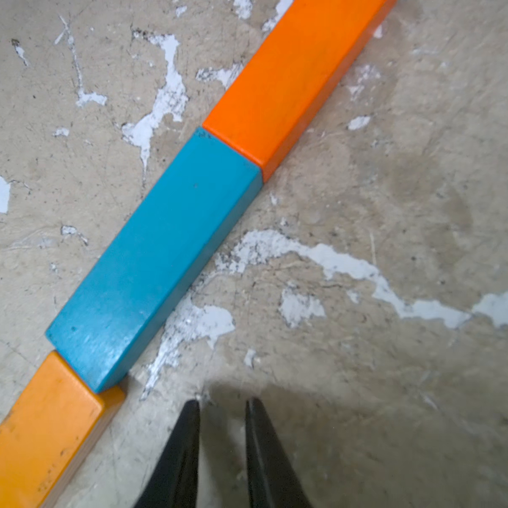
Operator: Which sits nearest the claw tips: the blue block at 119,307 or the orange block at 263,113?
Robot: blue block
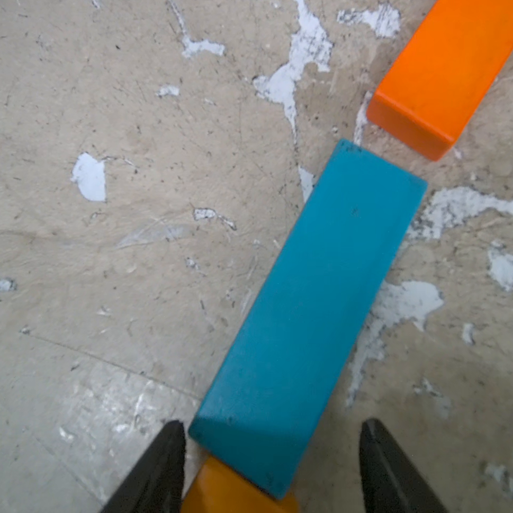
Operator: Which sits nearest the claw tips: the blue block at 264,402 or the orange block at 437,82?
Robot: blue block
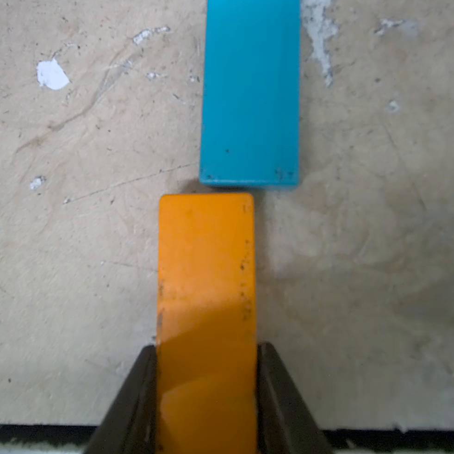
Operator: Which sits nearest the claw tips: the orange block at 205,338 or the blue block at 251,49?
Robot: orange block
